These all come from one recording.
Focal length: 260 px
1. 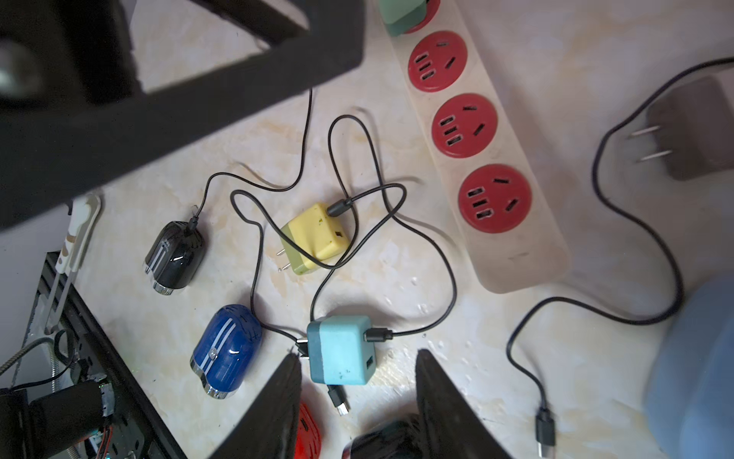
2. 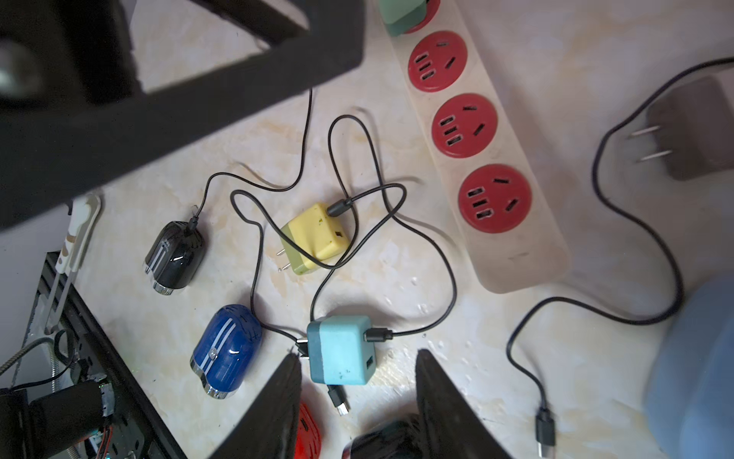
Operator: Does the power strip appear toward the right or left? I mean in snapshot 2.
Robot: right
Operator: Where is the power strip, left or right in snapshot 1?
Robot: right
